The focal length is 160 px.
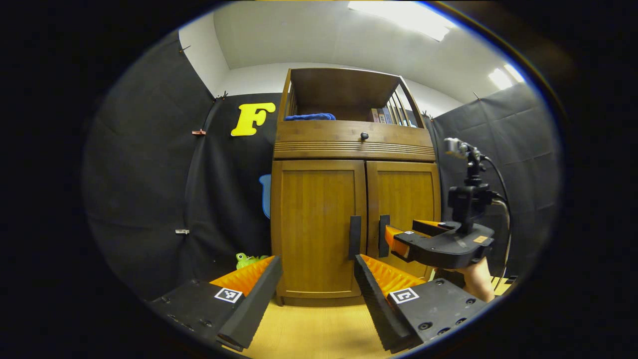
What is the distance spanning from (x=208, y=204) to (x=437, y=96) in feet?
9.346

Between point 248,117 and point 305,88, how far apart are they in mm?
481

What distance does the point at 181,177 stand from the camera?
711mm

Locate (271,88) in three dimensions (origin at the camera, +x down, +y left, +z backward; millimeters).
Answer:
(-943, 403, -1145)

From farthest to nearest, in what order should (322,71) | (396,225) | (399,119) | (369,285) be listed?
(399,119)
(322,71)
(396,225)
(369,285)

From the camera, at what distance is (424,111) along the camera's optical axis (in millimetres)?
1306

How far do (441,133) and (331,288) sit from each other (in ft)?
5.211

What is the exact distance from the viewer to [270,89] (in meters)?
1.135

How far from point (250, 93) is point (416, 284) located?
5.073 ft

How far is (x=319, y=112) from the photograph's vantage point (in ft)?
3.077

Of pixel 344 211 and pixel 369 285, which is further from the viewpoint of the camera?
pixel 344 211

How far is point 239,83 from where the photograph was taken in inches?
44.56

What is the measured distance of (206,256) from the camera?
0.729 m

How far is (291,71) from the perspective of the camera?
0.636m

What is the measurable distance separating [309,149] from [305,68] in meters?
0.567

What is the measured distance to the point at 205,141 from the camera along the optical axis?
889mm

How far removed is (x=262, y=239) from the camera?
0.875 metres

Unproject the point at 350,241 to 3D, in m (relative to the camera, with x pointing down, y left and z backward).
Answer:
(0.186, -0.091, -0.407)

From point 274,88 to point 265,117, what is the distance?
453mm

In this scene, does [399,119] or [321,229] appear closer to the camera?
[321,229]

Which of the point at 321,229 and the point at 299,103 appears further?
the point at 299,103

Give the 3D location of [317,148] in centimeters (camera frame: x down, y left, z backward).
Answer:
(-11.6, 0.0, -48.4)

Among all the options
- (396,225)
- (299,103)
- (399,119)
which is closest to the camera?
(396,225)
